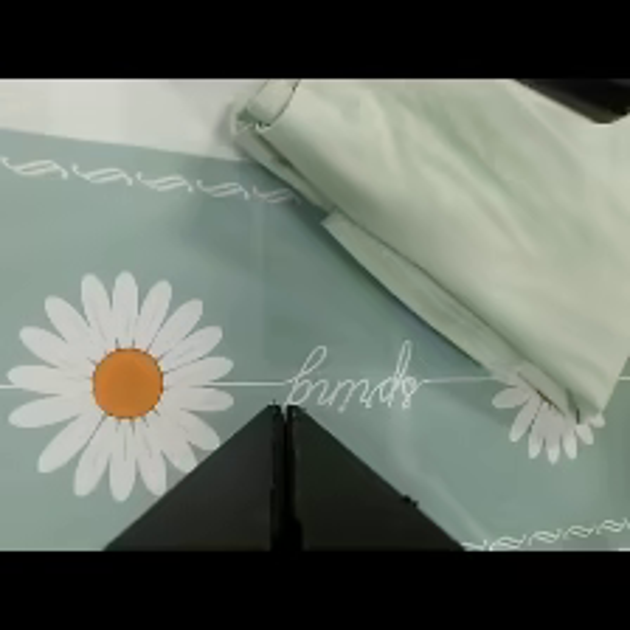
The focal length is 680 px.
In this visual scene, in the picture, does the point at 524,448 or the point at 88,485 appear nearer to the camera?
the point at 88,485

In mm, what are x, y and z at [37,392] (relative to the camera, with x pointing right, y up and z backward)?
(-128, -33, -339)

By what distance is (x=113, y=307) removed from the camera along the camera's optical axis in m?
0.360

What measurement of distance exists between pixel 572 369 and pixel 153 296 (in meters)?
0.288

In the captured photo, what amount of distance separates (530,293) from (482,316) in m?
0.038

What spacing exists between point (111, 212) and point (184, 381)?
3.93 inches

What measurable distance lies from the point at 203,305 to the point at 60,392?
0.298 ft

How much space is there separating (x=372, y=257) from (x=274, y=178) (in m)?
0.081

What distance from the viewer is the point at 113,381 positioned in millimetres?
356

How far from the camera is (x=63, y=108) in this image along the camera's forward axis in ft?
1.177

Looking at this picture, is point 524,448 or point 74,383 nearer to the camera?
point 74,383

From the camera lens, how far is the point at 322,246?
421mm

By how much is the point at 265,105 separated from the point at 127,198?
10.7 cm

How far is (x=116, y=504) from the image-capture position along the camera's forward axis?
35.0cm

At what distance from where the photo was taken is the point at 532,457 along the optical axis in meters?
0.483

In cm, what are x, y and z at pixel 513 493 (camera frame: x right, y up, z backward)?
(15.3, -11.7, -47.2)

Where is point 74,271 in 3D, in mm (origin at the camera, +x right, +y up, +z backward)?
(-114, 28, -353)

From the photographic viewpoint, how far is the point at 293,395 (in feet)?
1.320

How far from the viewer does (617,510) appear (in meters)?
0.517

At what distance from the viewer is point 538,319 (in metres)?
0.472
